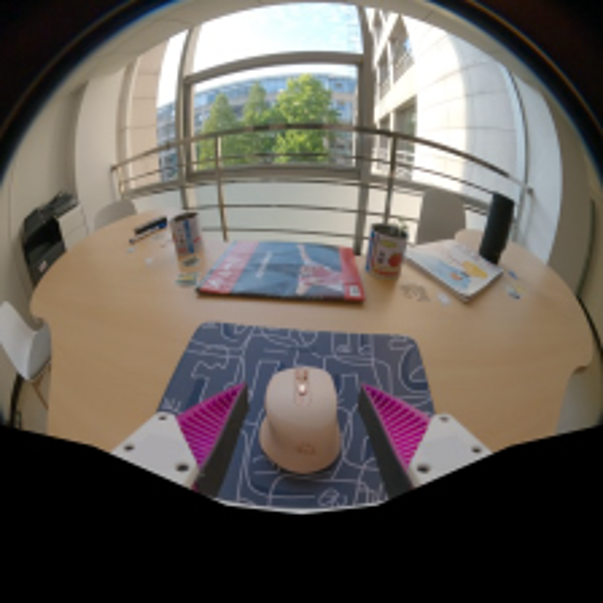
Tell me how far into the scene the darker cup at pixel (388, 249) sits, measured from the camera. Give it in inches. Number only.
15.4
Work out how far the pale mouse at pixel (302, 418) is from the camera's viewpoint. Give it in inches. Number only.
6.7
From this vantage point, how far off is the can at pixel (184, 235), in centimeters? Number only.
48.0
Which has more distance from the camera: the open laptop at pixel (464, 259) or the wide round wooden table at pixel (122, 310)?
open laptop
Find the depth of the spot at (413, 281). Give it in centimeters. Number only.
42.1
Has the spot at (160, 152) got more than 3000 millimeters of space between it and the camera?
no
